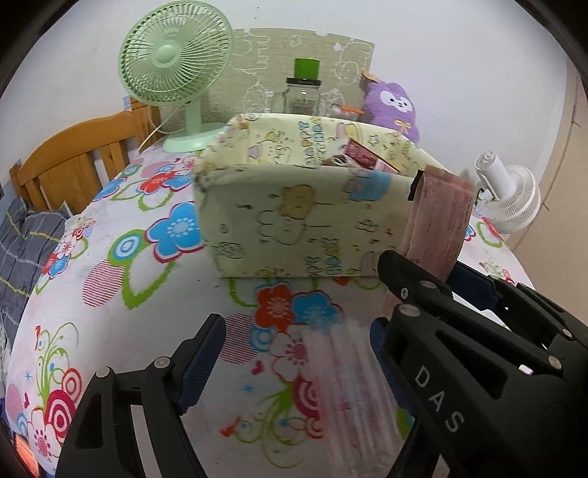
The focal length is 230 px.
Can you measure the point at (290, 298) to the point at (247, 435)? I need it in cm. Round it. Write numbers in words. Eleven centimetres.
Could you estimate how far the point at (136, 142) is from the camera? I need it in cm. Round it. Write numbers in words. Forty-seven centimetres.
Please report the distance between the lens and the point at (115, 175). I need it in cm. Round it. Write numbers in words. Fifty-two centimetres.
